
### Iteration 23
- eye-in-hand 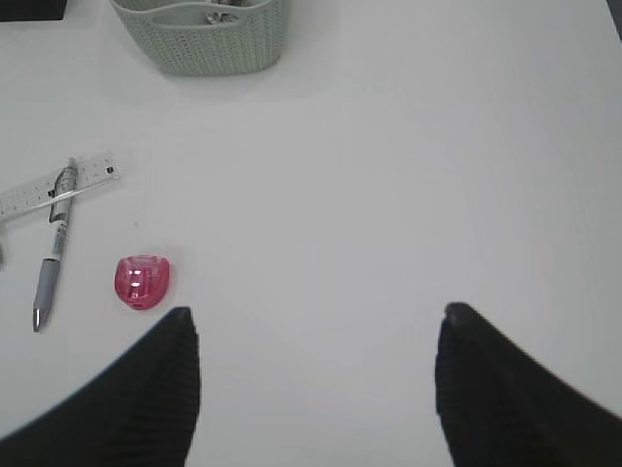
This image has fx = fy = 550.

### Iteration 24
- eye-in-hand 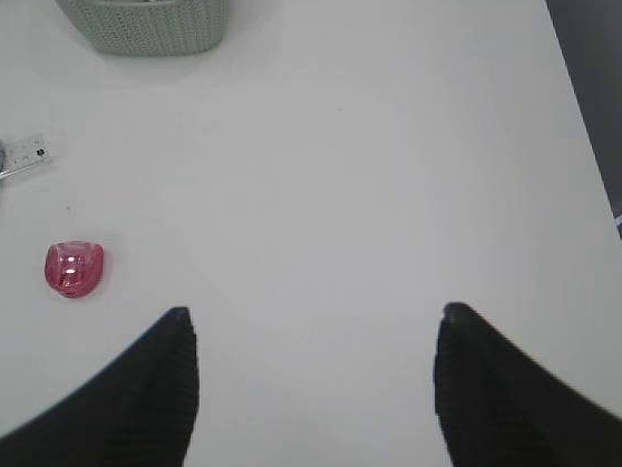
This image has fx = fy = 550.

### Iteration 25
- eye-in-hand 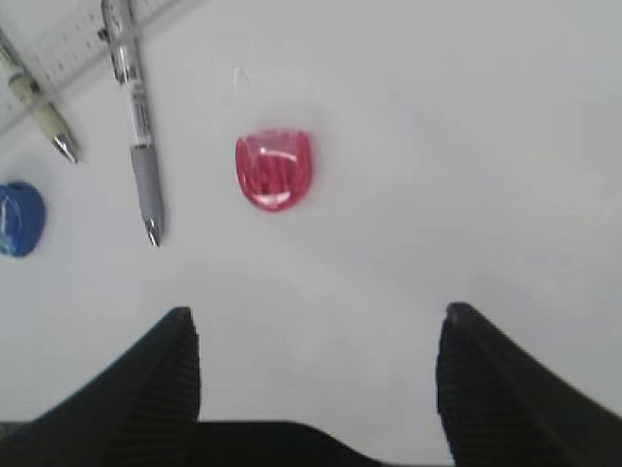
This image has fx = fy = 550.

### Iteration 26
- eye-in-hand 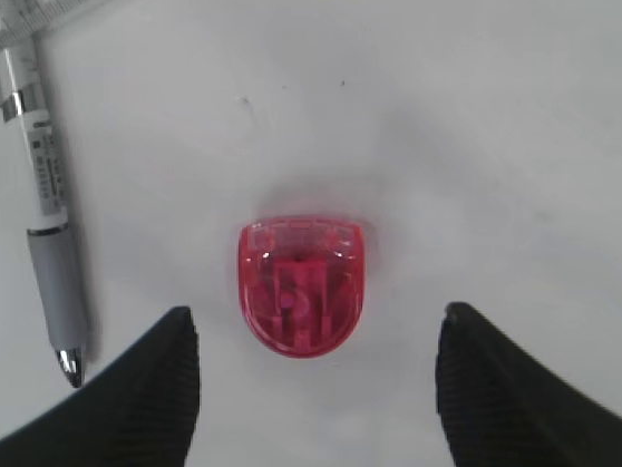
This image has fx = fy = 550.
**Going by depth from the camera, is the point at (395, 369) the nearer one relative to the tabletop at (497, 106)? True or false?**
false

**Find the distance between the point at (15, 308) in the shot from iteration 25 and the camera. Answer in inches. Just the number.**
13.6

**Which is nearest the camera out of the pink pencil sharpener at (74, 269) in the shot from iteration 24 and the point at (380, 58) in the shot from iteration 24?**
pink pencil sharpener at (74, 269) in the shot from iteration 24

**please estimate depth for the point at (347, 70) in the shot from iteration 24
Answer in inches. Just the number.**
19.8

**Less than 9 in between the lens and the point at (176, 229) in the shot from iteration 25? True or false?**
false

